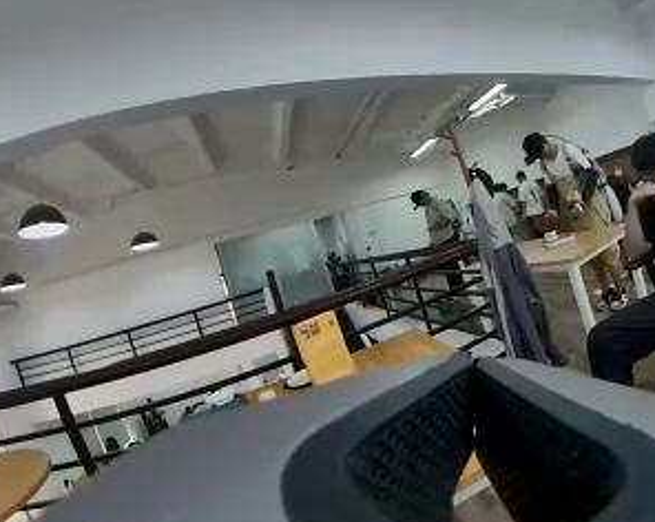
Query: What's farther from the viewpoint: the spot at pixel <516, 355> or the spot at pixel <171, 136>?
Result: spot at pixel <171, 136>
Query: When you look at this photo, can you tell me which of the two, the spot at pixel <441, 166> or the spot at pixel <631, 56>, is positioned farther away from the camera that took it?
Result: spot at pixel <441, 166>
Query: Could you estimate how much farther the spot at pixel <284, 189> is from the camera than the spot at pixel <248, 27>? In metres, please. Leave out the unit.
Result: 5.1
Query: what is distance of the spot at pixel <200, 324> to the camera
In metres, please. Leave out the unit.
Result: 6.8
